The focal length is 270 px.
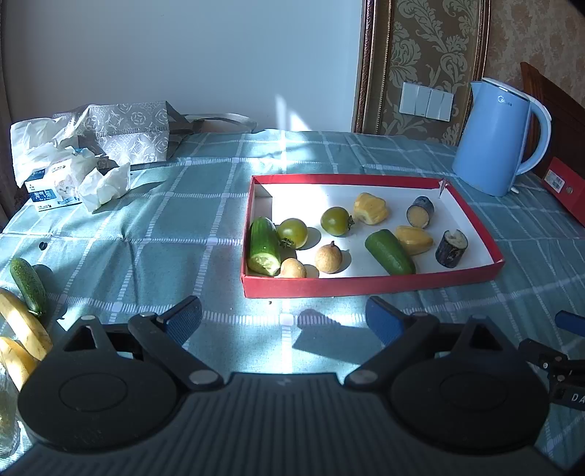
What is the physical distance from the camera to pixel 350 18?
0.52 metres

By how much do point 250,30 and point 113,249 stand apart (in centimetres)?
62.4

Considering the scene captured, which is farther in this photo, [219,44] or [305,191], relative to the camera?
[219,44]

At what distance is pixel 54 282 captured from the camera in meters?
0.25

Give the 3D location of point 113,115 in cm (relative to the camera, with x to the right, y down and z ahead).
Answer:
(-32.6, -22.3, 41.4)

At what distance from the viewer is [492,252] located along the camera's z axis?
27.6 centimetres

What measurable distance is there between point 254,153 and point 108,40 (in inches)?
24.36

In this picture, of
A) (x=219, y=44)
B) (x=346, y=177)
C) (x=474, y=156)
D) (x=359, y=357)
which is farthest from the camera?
(x=219, y=44)

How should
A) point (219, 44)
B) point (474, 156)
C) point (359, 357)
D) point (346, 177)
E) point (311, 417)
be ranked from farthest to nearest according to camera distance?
point (219, 44), point (474, 156), point (346, 177), point (359, 357), point (311, 417)

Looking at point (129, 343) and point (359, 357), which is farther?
point (359, 357)

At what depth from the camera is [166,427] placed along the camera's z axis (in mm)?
38

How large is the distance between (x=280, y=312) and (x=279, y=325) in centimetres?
1.5

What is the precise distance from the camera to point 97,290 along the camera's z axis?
0.25 meters

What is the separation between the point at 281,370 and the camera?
20.5 centimetres

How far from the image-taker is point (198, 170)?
0.45m

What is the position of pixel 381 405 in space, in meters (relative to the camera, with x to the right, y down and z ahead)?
(0.020, 0.036, 0.046)

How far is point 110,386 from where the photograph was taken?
0.152ft

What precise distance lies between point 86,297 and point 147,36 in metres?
0.71

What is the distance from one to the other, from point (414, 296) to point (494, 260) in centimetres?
13.3

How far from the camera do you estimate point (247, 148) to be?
0.52 meters

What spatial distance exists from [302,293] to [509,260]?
321 millimetres

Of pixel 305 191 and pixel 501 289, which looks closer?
pixel 501 289

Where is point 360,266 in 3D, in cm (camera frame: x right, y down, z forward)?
(8.6, 3.8, 29.3)
